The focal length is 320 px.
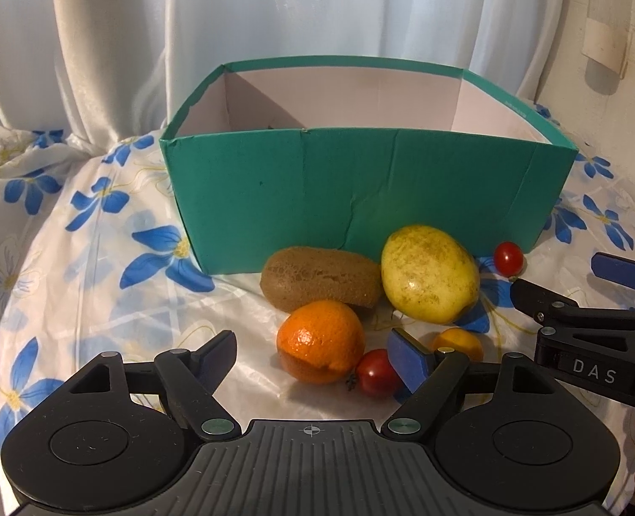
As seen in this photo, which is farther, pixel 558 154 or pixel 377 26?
pixel 377 26

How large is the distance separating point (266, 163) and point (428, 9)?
0.436 m

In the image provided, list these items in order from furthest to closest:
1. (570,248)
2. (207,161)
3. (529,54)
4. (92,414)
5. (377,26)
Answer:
(529,54) → (377,26) → (570,248) → (207,161) → (92,414)

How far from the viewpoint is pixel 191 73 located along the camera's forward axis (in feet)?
1.102

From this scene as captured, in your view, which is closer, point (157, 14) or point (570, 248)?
point (570, 248)

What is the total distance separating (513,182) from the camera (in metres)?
0.180

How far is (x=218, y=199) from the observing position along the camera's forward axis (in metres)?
0.173

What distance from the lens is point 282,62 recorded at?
0.290m

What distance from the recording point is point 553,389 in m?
0.066

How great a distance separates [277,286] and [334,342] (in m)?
0.053

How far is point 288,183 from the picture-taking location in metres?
0.169

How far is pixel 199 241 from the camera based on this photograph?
0.196 meters

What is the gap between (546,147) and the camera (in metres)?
0.160

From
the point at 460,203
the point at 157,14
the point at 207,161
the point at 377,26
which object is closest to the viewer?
the point at 207,161

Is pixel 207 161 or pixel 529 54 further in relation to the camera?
pixel 529 54

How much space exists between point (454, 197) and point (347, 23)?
34.4 centimetres

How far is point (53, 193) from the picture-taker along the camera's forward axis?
305 mm

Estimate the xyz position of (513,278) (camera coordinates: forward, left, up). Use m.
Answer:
(0.217, -0.156, -0.016)

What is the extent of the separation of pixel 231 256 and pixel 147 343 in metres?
0.082

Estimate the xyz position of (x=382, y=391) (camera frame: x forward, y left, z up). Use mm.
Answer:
(151, -34, -69)

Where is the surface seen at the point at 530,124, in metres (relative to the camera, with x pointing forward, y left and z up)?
(0.219, -0.194, 0.121)

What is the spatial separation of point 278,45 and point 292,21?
0.133 ft

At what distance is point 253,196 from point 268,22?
31.7cm
